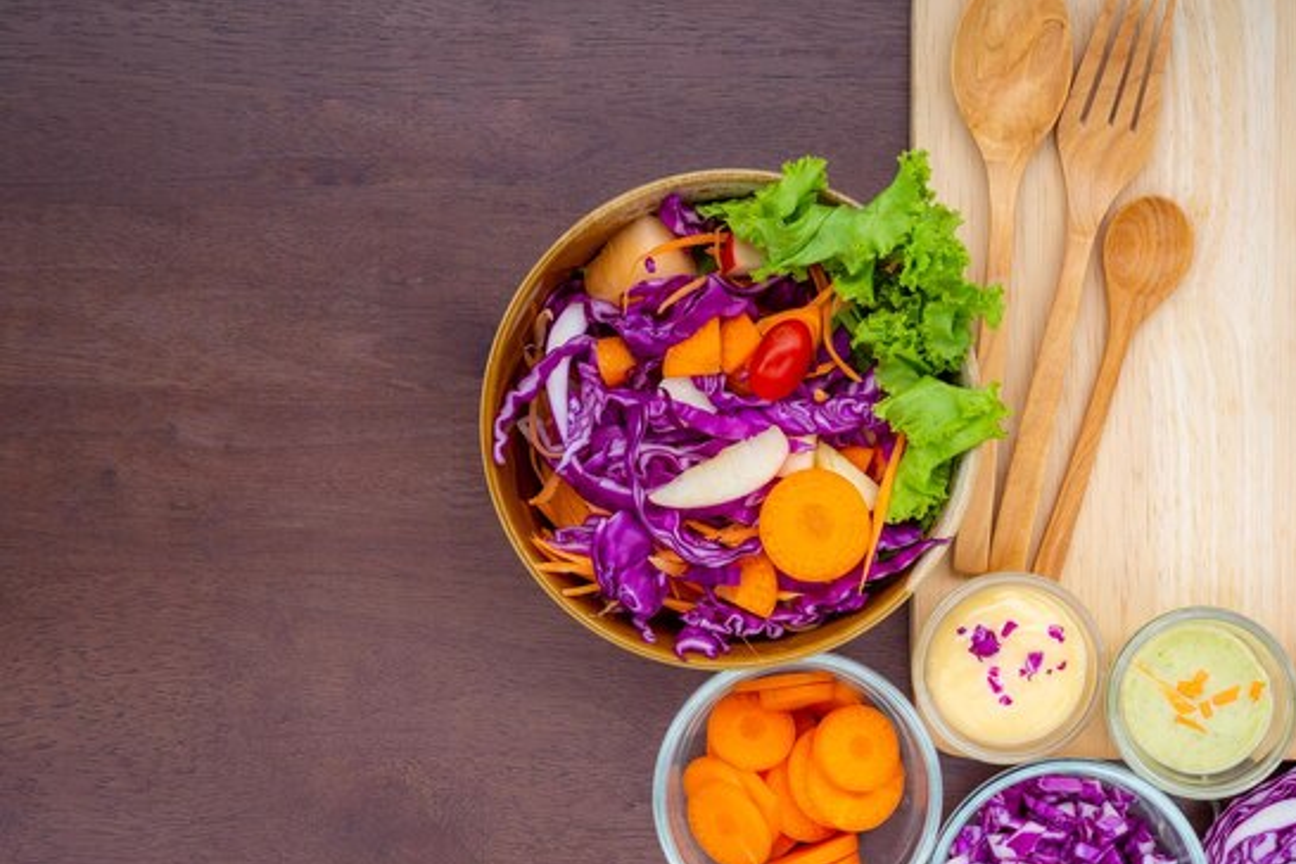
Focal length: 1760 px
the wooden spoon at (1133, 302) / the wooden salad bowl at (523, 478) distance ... 25 cm
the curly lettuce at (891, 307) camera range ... 64 cm
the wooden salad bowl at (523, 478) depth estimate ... 69 cm
